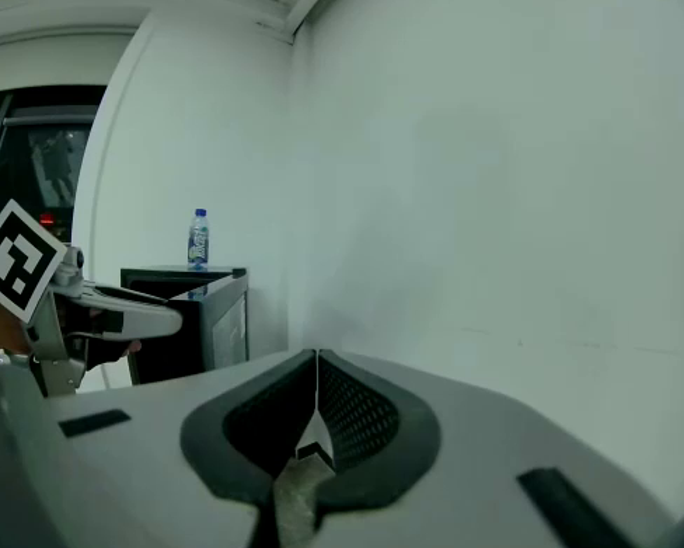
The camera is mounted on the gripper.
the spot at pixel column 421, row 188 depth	51.5 centimeters
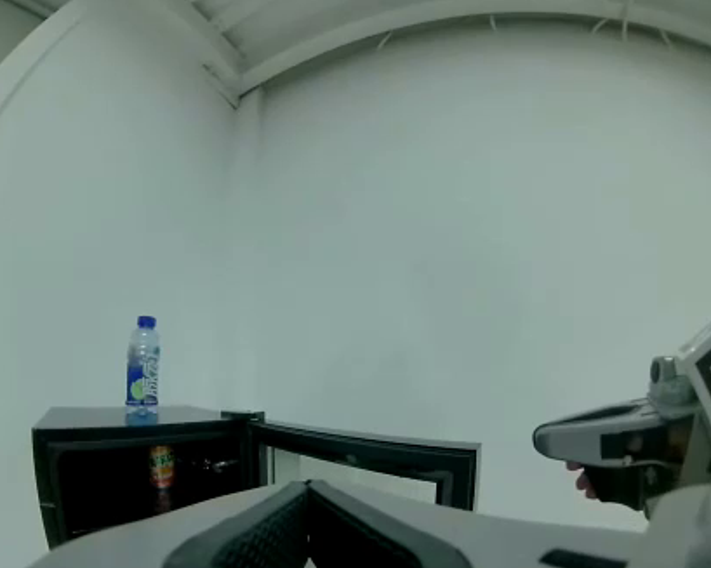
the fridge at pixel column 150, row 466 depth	35.0 centimeters
